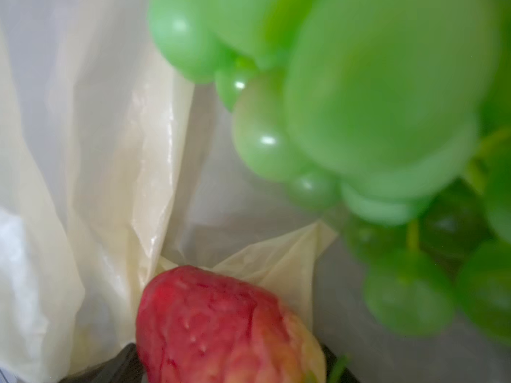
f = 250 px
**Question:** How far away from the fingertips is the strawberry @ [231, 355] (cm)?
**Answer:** Close to 3.1 centimeters.

